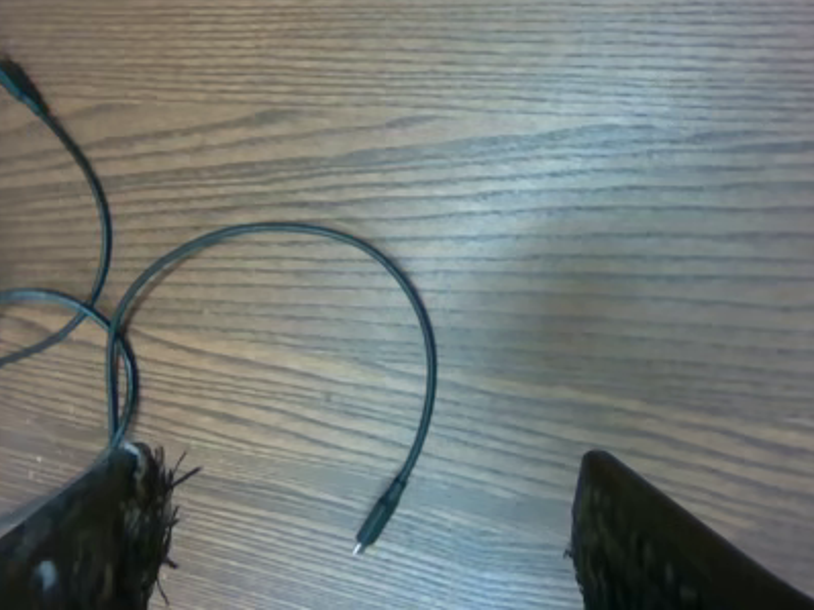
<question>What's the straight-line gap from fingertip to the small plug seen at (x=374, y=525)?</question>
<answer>24.9 centimetres</answer>
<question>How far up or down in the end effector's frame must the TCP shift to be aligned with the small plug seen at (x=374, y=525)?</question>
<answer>down 18.9 centimetres</answer>
